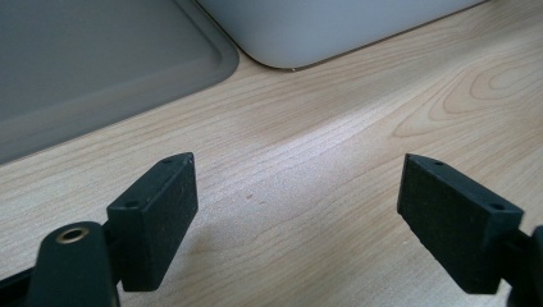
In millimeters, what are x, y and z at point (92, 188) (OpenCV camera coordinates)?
(-75, 15, 116)

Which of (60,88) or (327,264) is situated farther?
(60,88)

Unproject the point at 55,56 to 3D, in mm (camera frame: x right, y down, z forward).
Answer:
(-119, -54, 152)

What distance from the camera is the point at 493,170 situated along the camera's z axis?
0.485 feet

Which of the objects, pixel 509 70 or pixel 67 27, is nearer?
pixel 67 27

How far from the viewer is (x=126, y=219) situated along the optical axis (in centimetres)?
6.3

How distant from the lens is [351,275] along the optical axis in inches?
4.29

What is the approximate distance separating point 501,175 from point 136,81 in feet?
0.67

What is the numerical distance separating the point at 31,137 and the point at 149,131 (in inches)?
1.98

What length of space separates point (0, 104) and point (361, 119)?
18.2cm

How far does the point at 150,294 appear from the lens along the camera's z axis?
0.320 ft

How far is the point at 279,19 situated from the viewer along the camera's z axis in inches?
5.57

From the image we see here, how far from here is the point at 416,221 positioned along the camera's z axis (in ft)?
0.28

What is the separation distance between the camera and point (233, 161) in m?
0.13

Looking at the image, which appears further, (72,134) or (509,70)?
(509,70)

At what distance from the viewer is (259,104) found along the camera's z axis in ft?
0.51

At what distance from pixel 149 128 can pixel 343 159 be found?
0.320ft
